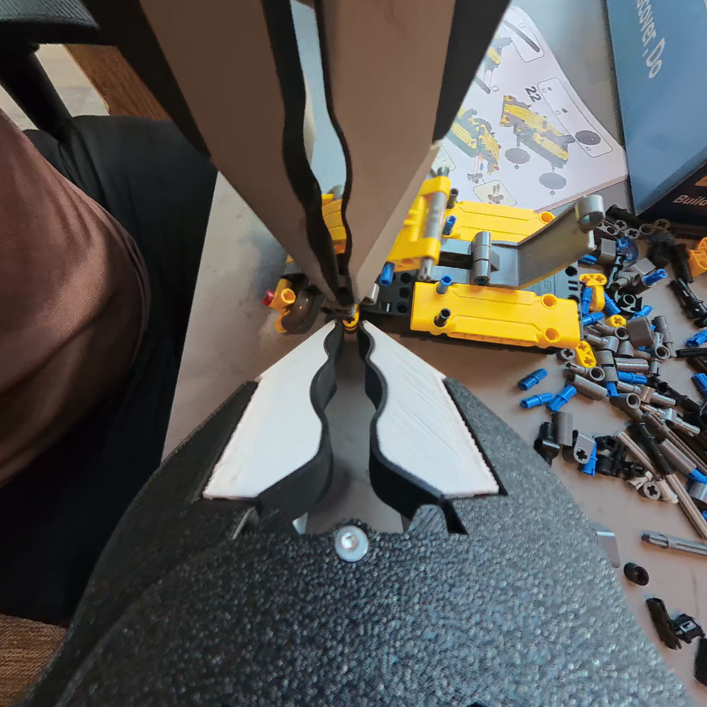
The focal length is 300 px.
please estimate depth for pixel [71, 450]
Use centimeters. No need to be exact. about 24 centimeters
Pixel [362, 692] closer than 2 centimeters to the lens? no
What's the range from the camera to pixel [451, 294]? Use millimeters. about 133 millimeters
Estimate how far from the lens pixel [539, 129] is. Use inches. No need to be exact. about 8 inches
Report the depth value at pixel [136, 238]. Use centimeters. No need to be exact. about 32 centimeters
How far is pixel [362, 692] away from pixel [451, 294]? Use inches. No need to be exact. about 5 inches
